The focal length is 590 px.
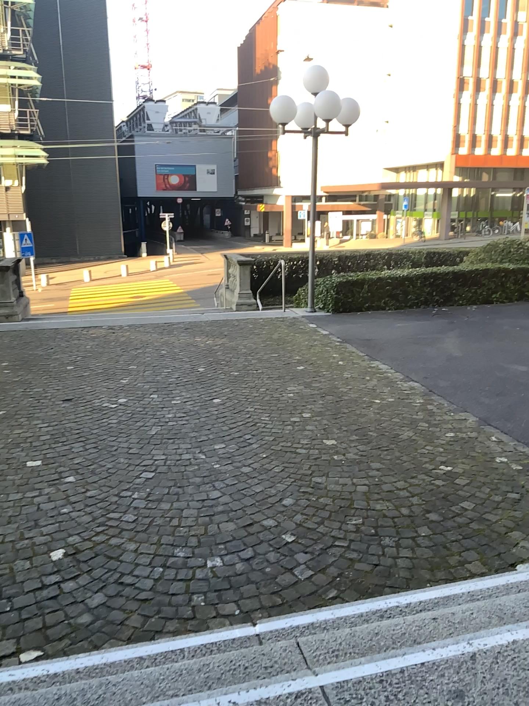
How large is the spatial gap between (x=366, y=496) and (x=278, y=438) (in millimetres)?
1154

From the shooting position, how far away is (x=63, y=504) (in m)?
3.85

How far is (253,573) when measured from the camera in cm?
319

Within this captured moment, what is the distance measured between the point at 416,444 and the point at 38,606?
3.15 m

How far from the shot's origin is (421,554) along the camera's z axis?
336 centimetres

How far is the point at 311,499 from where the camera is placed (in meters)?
3.99

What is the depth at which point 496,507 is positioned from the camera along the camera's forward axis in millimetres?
3826

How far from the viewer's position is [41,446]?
4754mm

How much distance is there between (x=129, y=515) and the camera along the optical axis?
12.3 ft

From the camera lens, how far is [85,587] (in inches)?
119

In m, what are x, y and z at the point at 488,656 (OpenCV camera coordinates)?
(0.77, 1.07, 2.01)

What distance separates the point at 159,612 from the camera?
286 centimetres

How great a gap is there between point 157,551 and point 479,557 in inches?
72.1

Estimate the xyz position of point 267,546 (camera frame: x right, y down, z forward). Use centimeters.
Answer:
(2, 118, 344)

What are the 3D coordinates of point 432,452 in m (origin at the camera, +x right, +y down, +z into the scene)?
(1.36, 0.86, 4.71)
